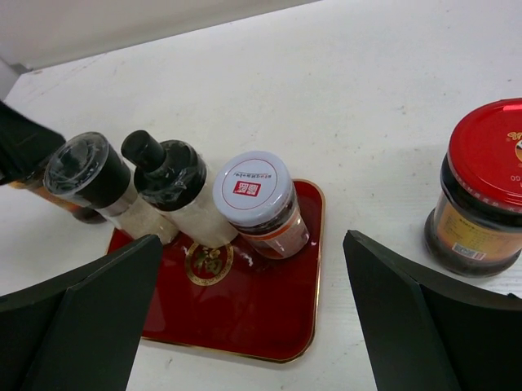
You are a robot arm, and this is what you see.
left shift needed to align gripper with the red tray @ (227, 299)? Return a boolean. True
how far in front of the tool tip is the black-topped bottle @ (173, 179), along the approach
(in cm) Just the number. 8.9
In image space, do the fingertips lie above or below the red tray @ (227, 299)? Above
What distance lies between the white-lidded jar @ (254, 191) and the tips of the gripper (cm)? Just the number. 9.2
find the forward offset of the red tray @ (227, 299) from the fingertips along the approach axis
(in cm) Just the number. 4.3
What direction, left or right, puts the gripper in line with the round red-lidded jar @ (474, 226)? right
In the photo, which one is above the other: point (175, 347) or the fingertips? The fingertips
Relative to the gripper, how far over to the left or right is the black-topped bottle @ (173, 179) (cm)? left: 6.3
